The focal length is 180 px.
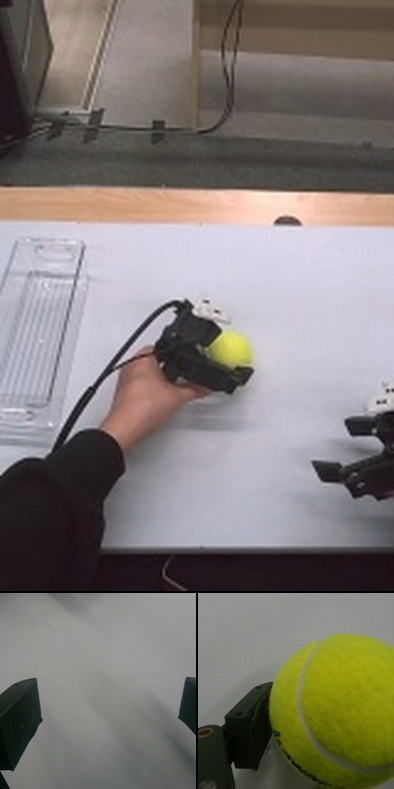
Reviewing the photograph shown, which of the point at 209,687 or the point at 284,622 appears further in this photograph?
the point at 284,622

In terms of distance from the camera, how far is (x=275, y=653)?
0.132 m

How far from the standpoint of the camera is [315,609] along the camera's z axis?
152 millimetres

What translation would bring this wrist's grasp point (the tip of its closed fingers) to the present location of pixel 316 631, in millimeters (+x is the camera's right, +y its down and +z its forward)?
(-9, -50, 33)

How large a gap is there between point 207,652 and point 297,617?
0.073 meters

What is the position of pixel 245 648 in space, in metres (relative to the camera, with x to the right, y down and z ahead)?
(-0.035, -0.030, 0.133)

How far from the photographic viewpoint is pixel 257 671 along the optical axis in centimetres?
12.5

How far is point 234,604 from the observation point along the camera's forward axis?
0.150 m

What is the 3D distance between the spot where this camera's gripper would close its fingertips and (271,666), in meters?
0.049

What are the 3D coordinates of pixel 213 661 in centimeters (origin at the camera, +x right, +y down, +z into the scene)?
(-5.5, -2.0, 12.8)

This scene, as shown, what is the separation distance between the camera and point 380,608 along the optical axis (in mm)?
157

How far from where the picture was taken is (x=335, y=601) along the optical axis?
15.7cm

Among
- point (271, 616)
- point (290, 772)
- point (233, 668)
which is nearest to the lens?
point (290, 772)

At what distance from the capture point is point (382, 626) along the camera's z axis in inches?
5.80

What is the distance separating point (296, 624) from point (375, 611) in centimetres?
7.6

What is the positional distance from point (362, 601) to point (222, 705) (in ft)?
0.485

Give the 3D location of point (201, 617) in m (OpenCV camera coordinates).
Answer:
(-0.070, -0.056, 0.143)

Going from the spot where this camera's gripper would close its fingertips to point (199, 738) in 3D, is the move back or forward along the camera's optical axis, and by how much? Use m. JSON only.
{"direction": "back", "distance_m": 0.042}

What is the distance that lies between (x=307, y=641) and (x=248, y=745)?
0.093m

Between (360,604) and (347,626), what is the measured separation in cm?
3.1

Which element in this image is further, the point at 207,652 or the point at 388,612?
the point at 388,612

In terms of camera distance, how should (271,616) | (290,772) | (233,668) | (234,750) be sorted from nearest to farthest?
(234,750)
(290,772)
(233,668)
(271,616)

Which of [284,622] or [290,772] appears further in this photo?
[284,622]

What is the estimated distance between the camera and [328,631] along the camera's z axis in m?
0.142

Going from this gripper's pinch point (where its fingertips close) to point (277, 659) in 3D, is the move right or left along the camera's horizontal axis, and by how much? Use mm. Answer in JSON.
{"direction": "left", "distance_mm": 38}

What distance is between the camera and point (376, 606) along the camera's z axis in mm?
158

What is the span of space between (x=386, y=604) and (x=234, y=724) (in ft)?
0.557
